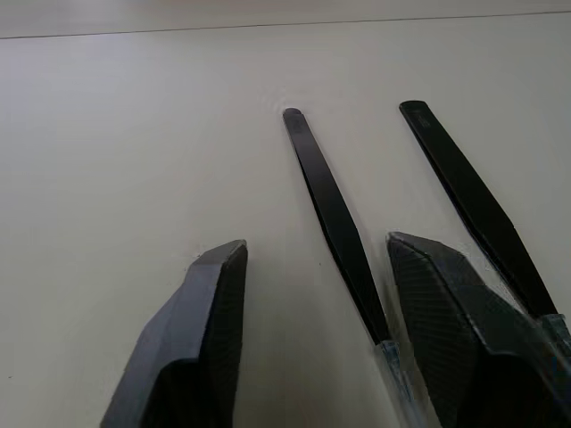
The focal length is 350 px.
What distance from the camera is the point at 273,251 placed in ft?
0.343

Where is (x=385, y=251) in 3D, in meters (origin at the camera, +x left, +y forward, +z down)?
(-0.030, 0.104, 0.011)

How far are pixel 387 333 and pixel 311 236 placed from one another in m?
0.035

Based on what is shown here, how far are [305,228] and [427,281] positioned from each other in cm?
4.5

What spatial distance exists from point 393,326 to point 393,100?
0.104m

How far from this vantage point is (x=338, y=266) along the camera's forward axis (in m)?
0.101

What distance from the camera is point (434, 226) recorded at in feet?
0.364

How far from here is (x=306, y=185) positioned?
125mm

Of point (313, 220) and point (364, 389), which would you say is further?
point (313, 220)

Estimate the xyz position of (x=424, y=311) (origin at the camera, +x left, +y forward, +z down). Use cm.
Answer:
(-3.0, 7.5, 2.1)

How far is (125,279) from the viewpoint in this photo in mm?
99

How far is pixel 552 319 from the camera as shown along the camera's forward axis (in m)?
0.089

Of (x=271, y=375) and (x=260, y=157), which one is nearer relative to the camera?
(x=271, y=375)

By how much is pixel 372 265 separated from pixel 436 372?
3.6 cm

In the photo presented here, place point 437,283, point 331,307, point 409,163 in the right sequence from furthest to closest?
point 409,163 → point 331,307 → point 437,283

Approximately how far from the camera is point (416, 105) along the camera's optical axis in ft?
0.499

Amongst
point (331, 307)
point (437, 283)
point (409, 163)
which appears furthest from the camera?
point (409, 163)

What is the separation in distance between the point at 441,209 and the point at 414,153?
27 millimetres

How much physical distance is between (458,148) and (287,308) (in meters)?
0.090

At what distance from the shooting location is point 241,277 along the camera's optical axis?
92 millimetres

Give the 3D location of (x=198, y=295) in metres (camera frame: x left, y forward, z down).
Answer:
(0.017, 0.067, 0.016)

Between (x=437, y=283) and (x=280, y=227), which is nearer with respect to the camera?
(x=437, y=283)

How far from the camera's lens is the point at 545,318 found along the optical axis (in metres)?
0.090
